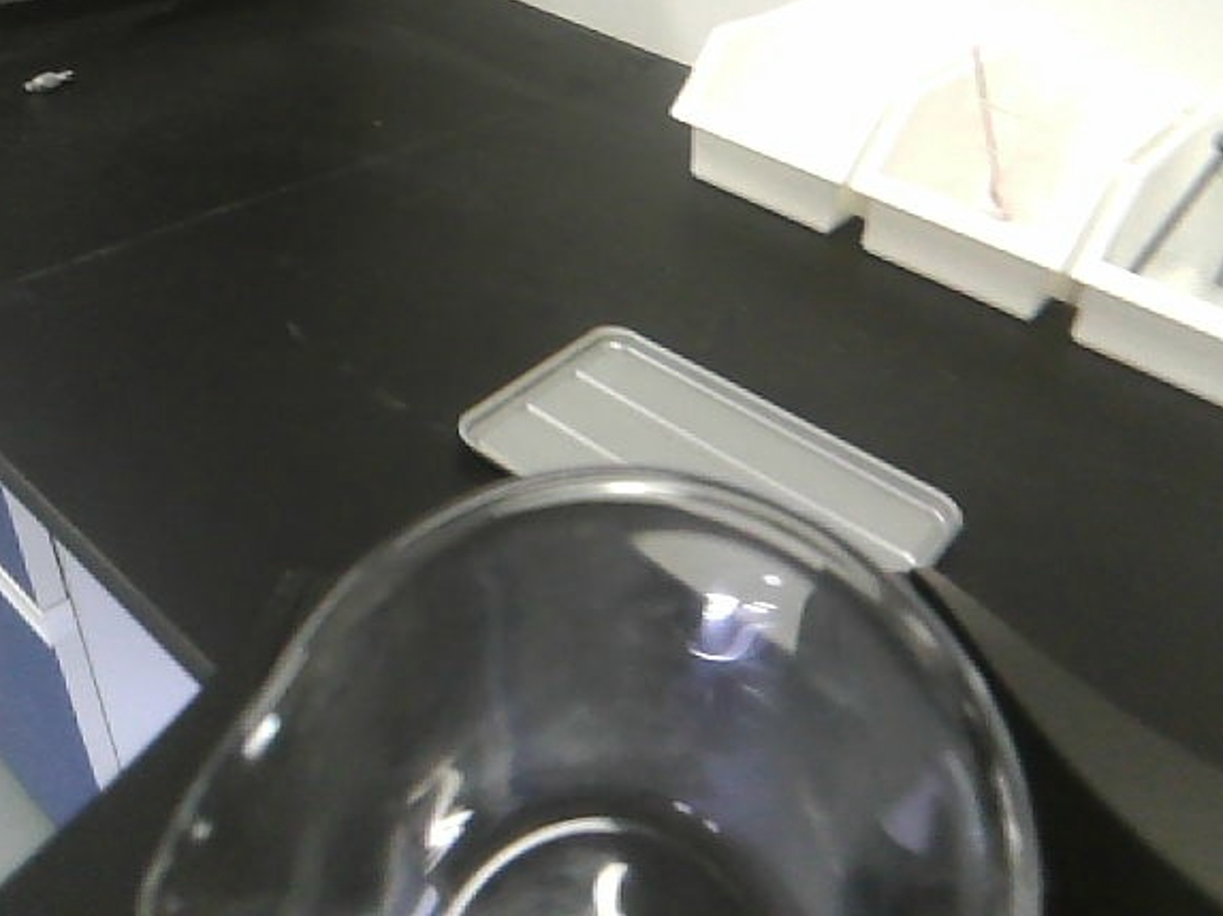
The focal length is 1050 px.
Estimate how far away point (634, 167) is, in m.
0.861
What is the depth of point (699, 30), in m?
1.043
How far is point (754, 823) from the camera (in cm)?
10.9
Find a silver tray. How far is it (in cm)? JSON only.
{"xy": [613, 398], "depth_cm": 60.4}
